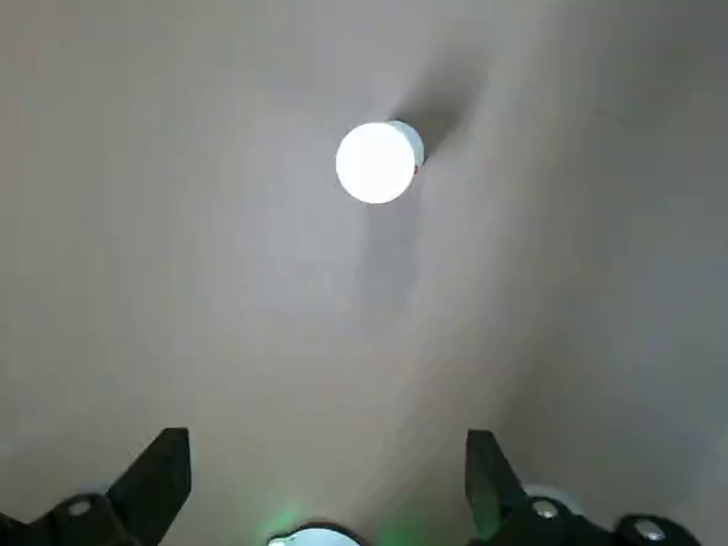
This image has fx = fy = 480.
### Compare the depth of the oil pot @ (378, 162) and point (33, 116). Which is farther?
Point (33, 116)

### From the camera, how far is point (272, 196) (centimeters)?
Approximately 56.8 centimeters

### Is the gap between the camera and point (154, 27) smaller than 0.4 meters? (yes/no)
No

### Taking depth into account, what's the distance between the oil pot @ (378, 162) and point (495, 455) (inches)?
Approximately 10.8 inches

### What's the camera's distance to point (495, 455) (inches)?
Approximately 4.7 inches

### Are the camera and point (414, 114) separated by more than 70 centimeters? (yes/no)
No

